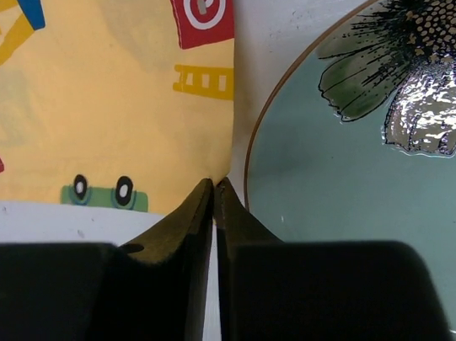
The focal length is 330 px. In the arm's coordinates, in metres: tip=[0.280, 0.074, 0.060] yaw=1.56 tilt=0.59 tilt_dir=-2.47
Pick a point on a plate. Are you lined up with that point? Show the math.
Plate: pixel (372, 146)
Spot straight below the gripper: (241, 153)
Error right in the picture ≈ 0.062 m
Error up in the picture ≈ 0.015 m
Picture right, in the arm's axes = (cos(yaw), sin(yaw)) = (cos(1.56), sin(1.56)) = (0.011, 1.000)
Picture up, in the arm's axes = (-sin(yaw), cos(yaw)) = (-1.000, 0.011)
Move = error right · picture right + error up · picture up = 0.062 · (0.011, 1.000) + 0.015 · (-1.000, 0.011) = (-0.014, 0.062) m
Goal = tip + move = (0.280, 0.074) + (-0.014, 0.062) = (0.266, 0.136) m
Distance to move = √((-0.014)² + 0.062²) = 0.064 m
Lined up (within 0.02 m)? 0.064 ≥ 0.02, so no
